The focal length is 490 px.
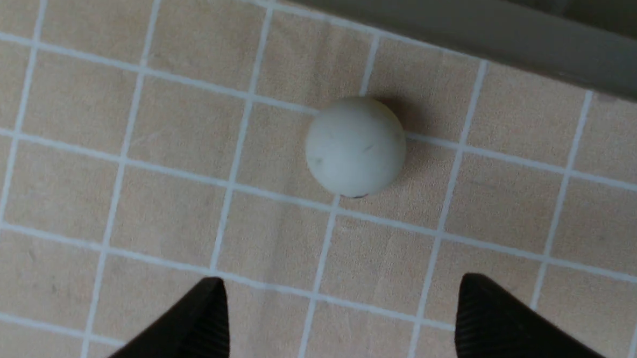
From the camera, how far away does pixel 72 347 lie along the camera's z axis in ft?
0.728

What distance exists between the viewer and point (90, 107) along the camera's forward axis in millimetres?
216

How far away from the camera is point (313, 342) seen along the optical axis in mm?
219

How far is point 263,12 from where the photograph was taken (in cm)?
21.3

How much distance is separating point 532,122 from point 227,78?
0.135 meters

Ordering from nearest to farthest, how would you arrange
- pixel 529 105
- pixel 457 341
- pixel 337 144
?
1. pixel 457 341
2. pixel 337 144
3. pixel 529 105

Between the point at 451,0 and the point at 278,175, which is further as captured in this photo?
the point at 278,175

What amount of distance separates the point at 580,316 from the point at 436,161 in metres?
0.095

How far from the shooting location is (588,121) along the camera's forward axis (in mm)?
213

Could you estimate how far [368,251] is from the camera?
21.7cm

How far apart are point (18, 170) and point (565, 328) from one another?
253 mm

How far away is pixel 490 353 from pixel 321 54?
0.496ft

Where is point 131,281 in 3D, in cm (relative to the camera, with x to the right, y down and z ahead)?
(-8.4, 4.6, 22.0)

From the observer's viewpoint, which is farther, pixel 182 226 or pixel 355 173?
pixel 182 226

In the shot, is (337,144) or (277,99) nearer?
(337,144)

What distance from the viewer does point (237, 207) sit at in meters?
0.217

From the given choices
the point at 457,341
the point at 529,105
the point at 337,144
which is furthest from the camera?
the point at 529,105

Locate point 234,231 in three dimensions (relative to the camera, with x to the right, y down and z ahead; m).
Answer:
(-0.038, 0.023, 0.218)

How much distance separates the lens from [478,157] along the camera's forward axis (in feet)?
0.704

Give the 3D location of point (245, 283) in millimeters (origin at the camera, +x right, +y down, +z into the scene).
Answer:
(-33, 47, 219)

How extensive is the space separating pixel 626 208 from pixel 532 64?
0.127 m

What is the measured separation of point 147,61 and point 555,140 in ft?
0.595

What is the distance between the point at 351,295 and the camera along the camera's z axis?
0.218 metres
